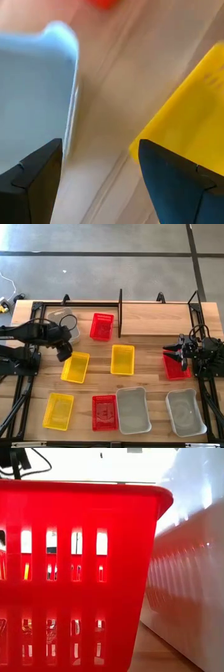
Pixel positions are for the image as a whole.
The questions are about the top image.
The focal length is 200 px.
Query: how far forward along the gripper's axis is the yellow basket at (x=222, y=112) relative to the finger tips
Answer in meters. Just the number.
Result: 0.095
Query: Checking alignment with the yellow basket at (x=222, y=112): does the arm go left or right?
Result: right
